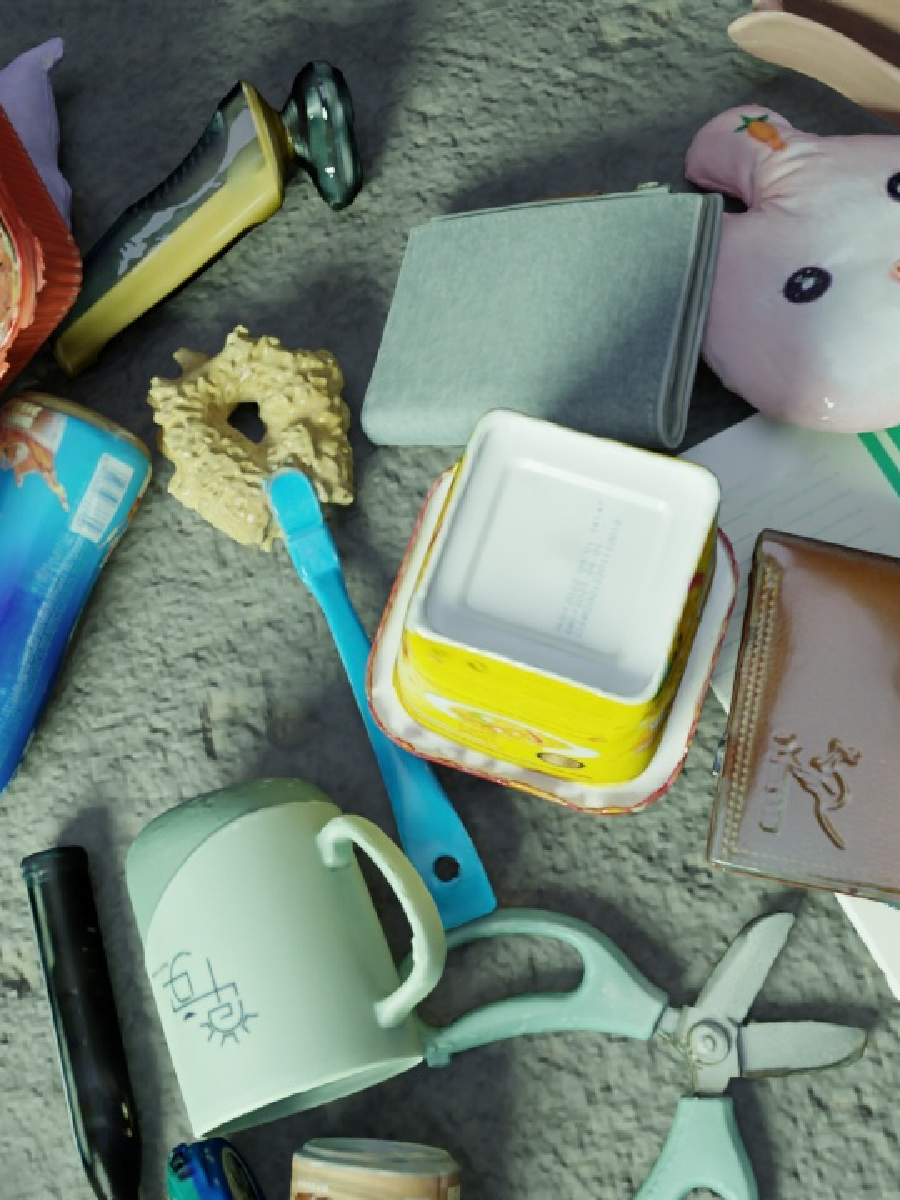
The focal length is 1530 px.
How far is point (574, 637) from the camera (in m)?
0.442
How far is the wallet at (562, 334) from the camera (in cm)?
58.8
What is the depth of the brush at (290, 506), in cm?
58.6
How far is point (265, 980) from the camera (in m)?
0.490
